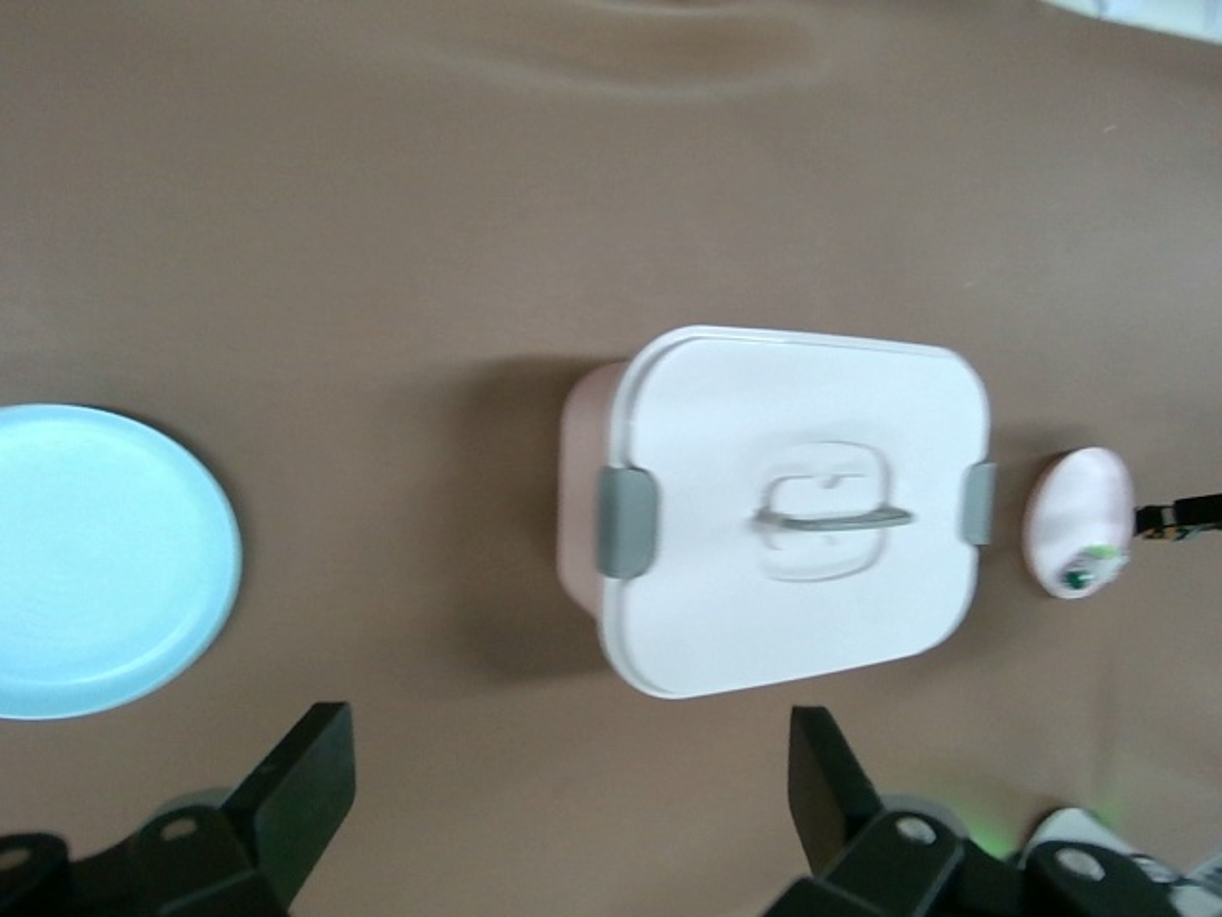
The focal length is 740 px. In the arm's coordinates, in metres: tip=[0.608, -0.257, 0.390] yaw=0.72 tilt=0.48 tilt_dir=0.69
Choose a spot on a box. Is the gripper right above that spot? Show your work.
Box: at (793, 505)
Where the gripper would land: (339, 511)
Offset right in the picture ≈ 0.266 m
Offset up in the picture ≈ 0.001 m
Picture right, in the arm's axes = (cos(yaw), sin(yaw)) = (cos(0.72), sin(0.72)) = (0.752, 0.659)
Picture up, in the arm's axes = (-sin(yaw), cos(yaw)) = (-0.659, 0.752)
Move = offset right × picture right + offset up × picture up = 0.266 × (0.752, 0.659) + 0.001 × (-0.659, 0.752) = (0.199, 0.176) m
Goal = tip + move = (0.608, -0.257) + (0.199, 0.176) = (0.807, -0.081) m
Distance to move = √(0.199² + 0.176²) = 0.266 m
Lined up (within 0.02 m)? 0.266 ≥ 0.02, so no
